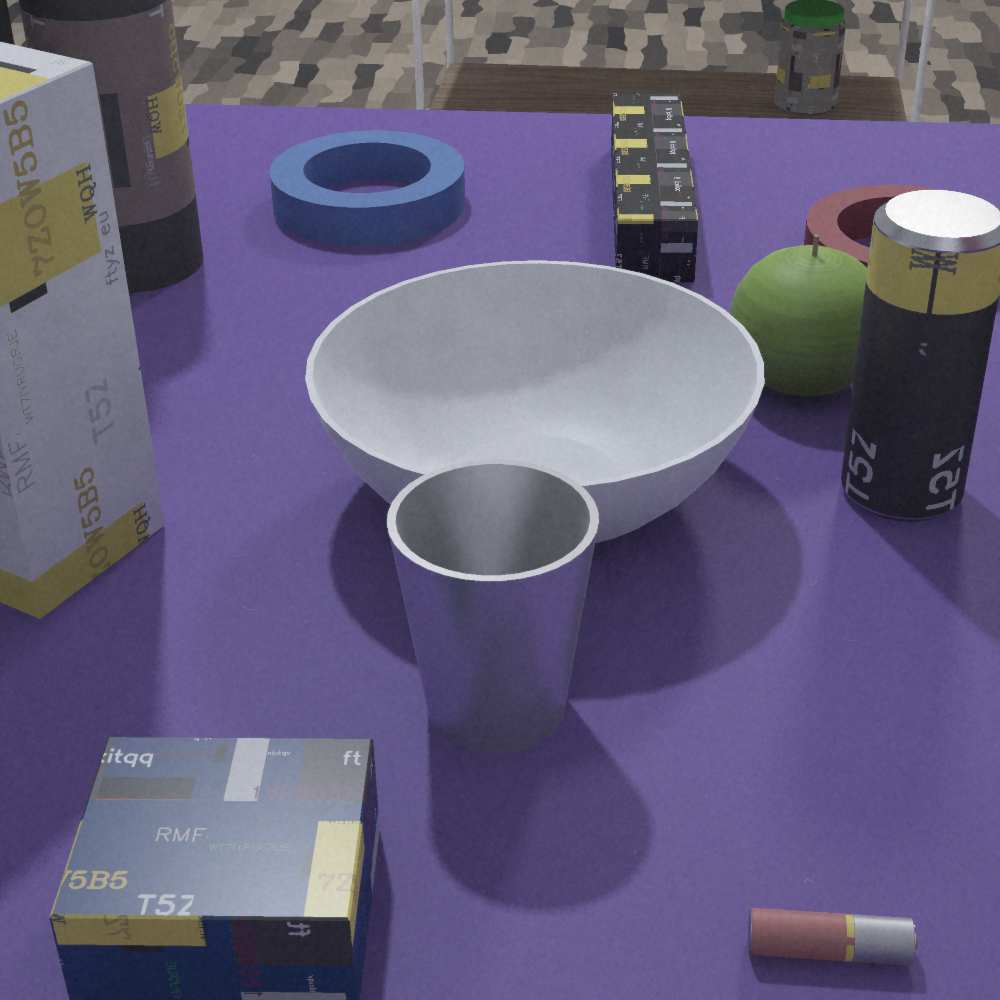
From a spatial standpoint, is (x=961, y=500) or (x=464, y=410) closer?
(x=961, y=500)

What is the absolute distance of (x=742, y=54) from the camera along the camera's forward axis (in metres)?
3.616

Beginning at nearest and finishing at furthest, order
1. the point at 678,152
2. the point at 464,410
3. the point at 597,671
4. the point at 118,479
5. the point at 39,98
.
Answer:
the point at 39,98, the point at 597,671, the point at 118,479, the point at 464,410, the point at 678,152

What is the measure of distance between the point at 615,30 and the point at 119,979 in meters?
3.511

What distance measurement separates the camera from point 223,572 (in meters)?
0.683

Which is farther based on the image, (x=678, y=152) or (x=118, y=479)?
(x=678, y=152)

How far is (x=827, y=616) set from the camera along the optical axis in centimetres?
65.3

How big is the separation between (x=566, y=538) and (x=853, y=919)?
0.165 meters

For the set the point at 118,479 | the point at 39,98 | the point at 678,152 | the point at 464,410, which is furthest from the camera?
the point at 678,152

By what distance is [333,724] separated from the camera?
60.4 cm

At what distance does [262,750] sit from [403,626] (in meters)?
0.130

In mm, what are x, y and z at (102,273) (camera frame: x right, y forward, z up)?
(-153, 631, 87)

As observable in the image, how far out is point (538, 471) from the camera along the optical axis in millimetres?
587

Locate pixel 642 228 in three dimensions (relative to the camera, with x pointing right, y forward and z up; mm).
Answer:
(76, 879, 146)

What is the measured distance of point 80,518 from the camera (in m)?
0.661

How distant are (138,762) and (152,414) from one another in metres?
0.294

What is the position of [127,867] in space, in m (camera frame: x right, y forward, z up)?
(-0.112, 0.490, -0.110)

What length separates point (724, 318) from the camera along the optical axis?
0.725 m

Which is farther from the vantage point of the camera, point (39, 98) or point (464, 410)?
point (464, 410)

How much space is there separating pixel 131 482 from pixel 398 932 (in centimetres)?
24.7

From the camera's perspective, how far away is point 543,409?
0.770m

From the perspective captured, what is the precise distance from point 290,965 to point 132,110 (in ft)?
1.661

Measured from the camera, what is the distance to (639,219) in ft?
2.876
